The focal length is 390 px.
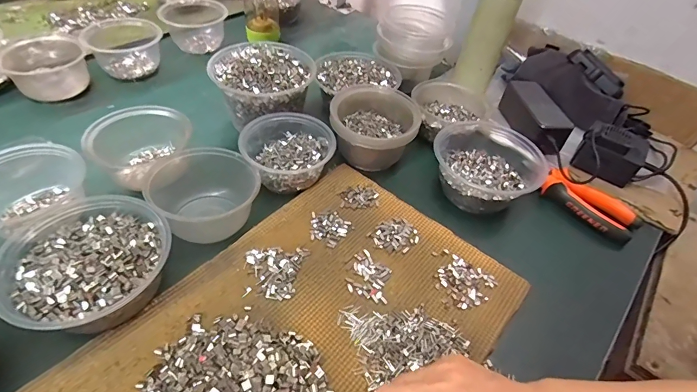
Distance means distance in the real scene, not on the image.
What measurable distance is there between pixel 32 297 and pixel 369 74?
484mm

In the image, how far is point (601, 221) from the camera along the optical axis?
1.542 feet

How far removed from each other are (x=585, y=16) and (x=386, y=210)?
56.9cm

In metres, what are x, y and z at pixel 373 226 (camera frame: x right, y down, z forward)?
(0.029, 0.035, 0.449)

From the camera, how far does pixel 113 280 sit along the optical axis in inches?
12.85

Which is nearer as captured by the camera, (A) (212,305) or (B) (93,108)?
(A) (212,305)

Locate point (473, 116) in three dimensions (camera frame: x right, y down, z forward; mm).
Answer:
(189, -121, 586)

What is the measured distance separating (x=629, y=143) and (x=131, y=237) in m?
0.61

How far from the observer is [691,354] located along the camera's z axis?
398mm

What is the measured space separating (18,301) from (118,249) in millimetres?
79

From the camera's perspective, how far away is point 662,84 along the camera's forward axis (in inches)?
23.23

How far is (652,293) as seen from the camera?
452 mm

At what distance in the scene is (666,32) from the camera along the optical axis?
59.6 centimetres

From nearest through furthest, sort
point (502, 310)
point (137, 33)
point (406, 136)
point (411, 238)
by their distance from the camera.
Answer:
point (502, 310)
point (411, 238)
point (406, 136)
point (137, 33)

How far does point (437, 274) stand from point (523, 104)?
0.34 m

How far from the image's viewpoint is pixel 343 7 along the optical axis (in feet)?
2.90

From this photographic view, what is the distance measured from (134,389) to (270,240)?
6.97 inches

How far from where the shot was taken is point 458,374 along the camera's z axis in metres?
0.27

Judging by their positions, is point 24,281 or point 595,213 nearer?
point 24,281

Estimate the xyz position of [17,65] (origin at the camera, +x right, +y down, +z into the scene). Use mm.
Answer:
(-503, -198, 588)

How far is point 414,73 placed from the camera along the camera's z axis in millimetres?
654

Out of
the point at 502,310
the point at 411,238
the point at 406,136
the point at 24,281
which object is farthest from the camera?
the point at 406,136

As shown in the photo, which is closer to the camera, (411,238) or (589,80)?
(411,238)
